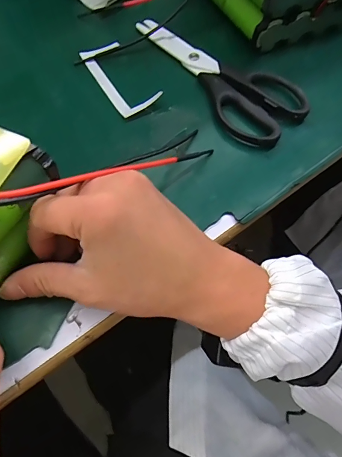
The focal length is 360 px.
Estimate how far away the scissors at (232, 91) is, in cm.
34.7
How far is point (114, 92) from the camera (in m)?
0.328
